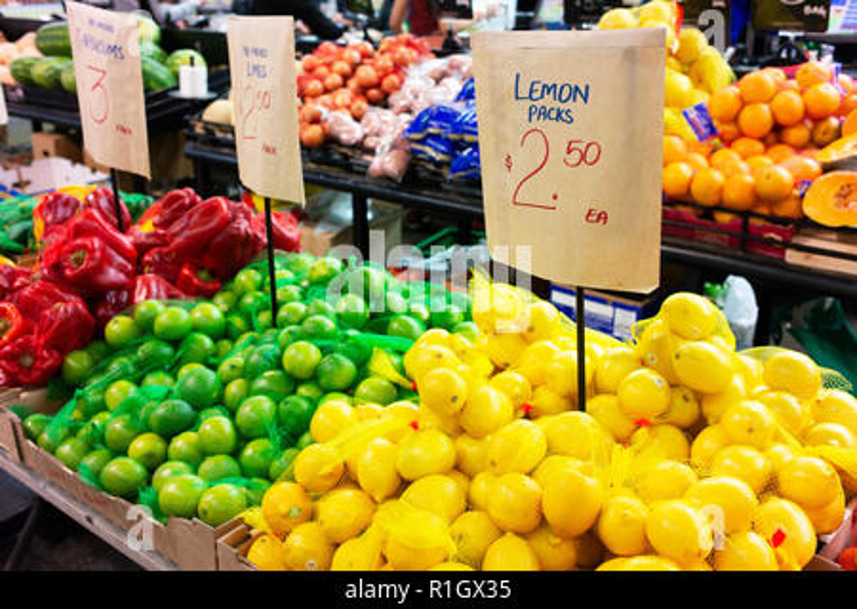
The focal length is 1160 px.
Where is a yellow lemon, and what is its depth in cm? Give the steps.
Pixel: (726, 501)
Endpoints: (697, 482), (751, 518)
Size in the image = sqrt((751 - 697)**2 + (518 - 482)**2) = 65 px
Physical size ~ 5.6 cm
Depth = focal length * physical size / size in the image = 1160 * 5.6 / 65 = 99.9 cm
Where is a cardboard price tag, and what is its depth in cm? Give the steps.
Pixel: (574, 153)
Endpoints: (557, 33), (593, 286)
Size in the image = sqrt((593 - 557)**2 + (286 - 33)**2) = 256 px
Physical size ~ 23.8 cm
Depth = focal length * physical size / size in the image = 1160 * 23.8 / 256 = 107.8 cm
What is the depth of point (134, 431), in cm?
140.6
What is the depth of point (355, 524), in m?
1.136
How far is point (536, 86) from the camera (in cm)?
108.7
